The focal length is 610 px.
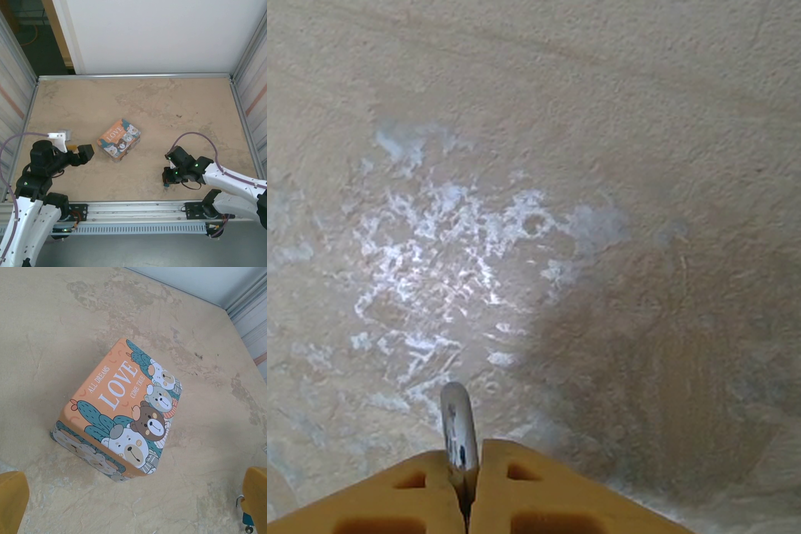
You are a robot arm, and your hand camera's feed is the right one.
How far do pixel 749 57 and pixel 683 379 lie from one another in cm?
5.1

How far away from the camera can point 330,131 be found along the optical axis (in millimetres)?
114

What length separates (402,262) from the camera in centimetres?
11.6

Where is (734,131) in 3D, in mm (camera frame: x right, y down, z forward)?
(29, -20, 92)

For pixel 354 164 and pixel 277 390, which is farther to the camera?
pixel 277 390

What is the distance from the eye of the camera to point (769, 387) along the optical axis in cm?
10.0

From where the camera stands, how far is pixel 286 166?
0.119m

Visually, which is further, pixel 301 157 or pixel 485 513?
pixel 301 157

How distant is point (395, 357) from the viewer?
12.2cm

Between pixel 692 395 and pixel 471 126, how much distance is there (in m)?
0.059

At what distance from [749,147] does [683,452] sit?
0.170 feet

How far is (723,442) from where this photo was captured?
105mm

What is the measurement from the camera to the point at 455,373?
0.389 feet

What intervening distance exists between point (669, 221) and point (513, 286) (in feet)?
0.097

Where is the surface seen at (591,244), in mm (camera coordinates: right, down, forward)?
(9, -4, 103)

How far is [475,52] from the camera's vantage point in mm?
101

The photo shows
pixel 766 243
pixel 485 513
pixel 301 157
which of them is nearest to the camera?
pixel 485 513

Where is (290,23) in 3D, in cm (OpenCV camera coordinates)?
(-4.7, -4.7, 11.1)

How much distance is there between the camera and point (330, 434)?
0.438 ft

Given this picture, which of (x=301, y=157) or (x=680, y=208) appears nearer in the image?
(x=680, y=208)

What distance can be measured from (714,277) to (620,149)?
0.025 m

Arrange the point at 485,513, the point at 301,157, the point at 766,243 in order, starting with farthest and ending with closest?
the point at 301,157 > the point at 766,243 > the point at 485,513
